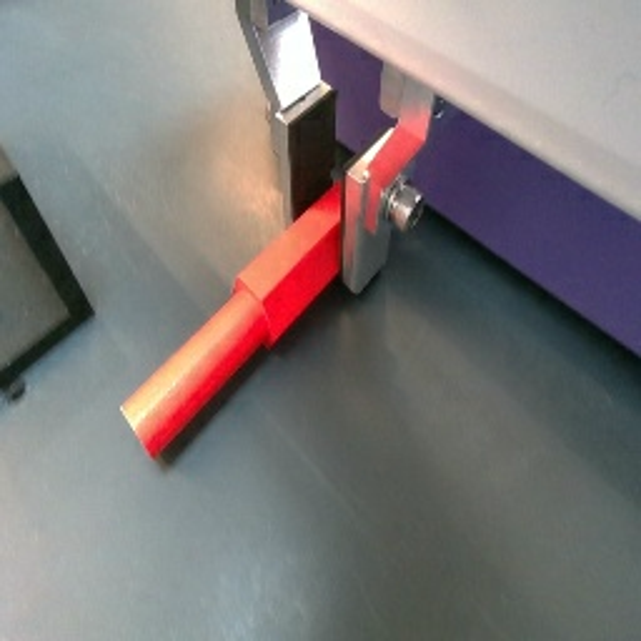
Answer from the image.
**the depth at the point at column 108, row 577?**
0.104 metres

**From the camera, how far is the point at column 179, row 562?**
0.105 metres

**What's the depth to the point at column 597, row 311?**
0.131 metres

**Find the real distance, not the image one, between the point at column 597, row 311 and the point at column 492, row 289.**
0.033 metres

